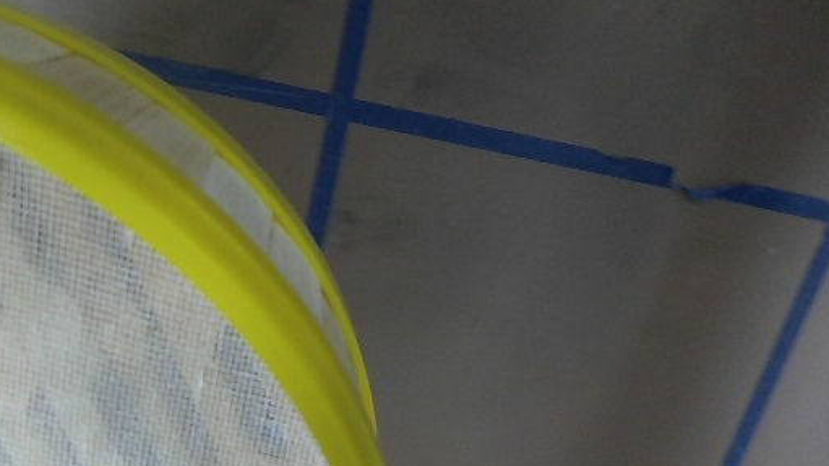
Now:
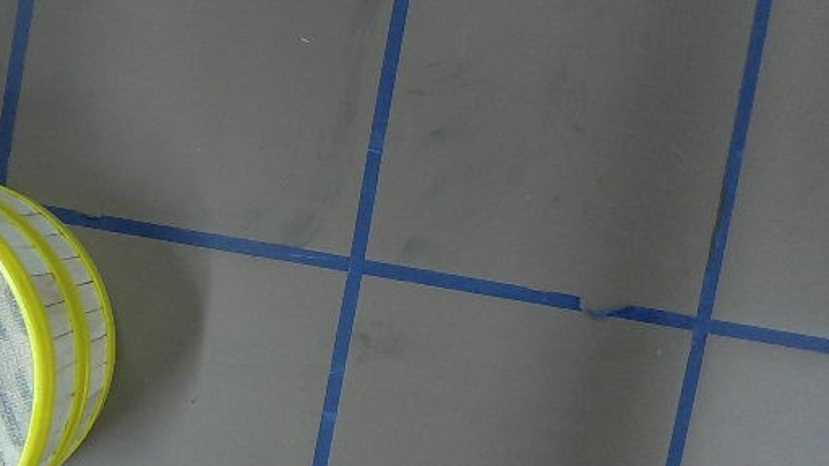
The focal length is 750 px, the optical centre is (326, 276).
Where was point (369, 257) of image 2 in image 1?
[359, 96]
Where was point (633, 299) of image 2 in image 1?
[751, 173]
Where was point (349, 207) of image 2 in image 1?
[332, 11]
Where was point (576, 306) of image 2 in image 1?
[666, 180]
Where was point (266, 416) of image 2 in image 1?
hidden
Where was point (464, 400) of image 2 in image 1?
[487, 308]
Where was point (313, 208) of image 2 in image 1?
[275, 12]
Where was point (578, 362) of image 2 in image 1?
[655, 261]
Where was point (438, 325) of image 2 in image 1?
[459, 202]
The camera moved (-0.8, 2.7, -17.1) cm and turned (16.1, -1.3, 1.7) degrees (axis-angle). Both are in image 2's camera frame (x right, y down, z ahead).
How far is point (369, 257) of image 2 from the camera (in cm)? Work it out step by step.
Match in image 1: (359, 96)
Lens distortion: small
With the camera's turn undone = (359, 96) rotated by (-16.1, 1.3, -1.7) degrees = (373, 309)
Disparity in y = 309 - 257 = 52 px
Pixels from centre = 309 - 276 = 33 px
Depth = (focal length × move down - pixels from centre × move ahead) / disparity = (750 × 2.7 - 33 × (-17.1)) / 52 = (2025 - (-564.3)) / 52 = 2589.3 / 52 = 49.8 cm
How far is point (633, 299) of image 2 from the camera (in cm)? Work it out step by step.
Match in image 1: (751, 173)
Lens distortion: small
With the camera's turn undone = (751, 173) rotated by (-16.1, 1.3, -1.7) degrees = (773, 372)
Disparity in x = 773 - 633 = 140 px
Pixels from centre = 773 - 326 = 447 px
Depth = (focal length × move right - pixels from centre × move ahead) / disparity = (750 × (-0.8) - 447 × (-17.1)) / 140 = (-600 - (-7643.7)) / 140 = 7043.7 / 140 = 50.3 cm
